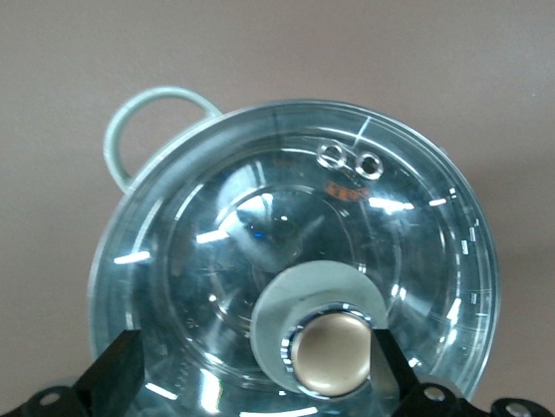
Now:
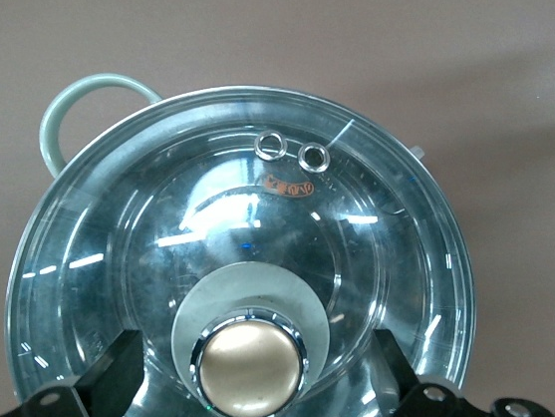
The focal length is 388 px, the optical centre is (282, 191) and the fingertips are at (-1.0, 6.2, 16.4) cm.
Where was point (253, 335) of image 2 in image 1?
[338, 323]
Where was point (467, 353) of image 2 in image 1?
[492, 333]
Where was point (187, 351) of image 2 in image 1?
[274, 342]
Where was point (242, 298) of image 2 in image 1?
[314, 293]
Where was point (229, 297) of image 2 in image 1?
[303, 293]
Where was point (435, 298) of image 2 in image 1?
[462, 284]
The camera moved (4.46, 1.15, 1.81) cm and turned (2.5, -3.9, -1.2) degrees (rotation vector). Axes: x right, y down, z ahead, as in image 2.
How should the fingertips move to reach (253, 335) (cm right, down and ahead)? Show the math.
Match in image 1: (338, 323)
Lens distortion: small
Corrected for the turn = (338, 323) rotated by (-2.5, 3.9, 1.2) degrees = (363, 345)
Parallax in x = 363 - 253 = 110 px
Pixels from centre = 363 - 282 = 81 px
Depth = (focal length * move right - pixels from centre * move ahead) / parallax = (388 * 4.46 - 81 * 1.81) / 110 = (1730.48 - 146.61) / 110 = 1583.87 / 110 = 14.4 cm
Right of the camera = (x - centre x) * depth / focal length = (253 - 282) * 14.4 / 388 = -1.1 cm
Down from the camera = (y - centre y) * depth / focal length = (335 - 191) * 14.4 / 388 = 5.3 cm
Offset = (right, down, depth) - fingertips = (-1.1, 5.3, 14.4) - (-1.0, 6.2, 16.4) = (-0.1, -0.9, -2.0) cm
Would closing now pinch that exact spot? maybe
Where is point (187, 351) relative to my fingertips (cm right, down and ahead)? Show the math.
Match in image 1: (274, 342)
Lens distortion: small
Corrected for the turn = (274, 342) rotated by (-2.5, 3.9, 1.2) degrees = (297, 362)
Parallax in x = 297 - 187 = 110 px
Pixels from centre = 297 - 282 = 15 px
Depth = (focal length * move right - pixels from centre * move ahead) / parallax = (388 * 4.46 - 15 * 1.81) / 110 = (1730.48 - 27.15) / 110 = 1703.33 / 110 = 15.5 cm
Right of the camera = (x - centre x) * depth / focal length = (187 - 282) * 15.5 / 388 = -3.8 cm
Down from the camera = (y - centre y) * depth / focal length = (351 - 191) * 15.5 / 388 = 6.4 cm
Offset = (right, down, depth) - fingertips = (-3.8, 6.4, 15.5) - (-1.0, 6.2, 16.4) = (-2.8, 0.2, -0.9) cm
Would closing now pinch that exact spot? maybe
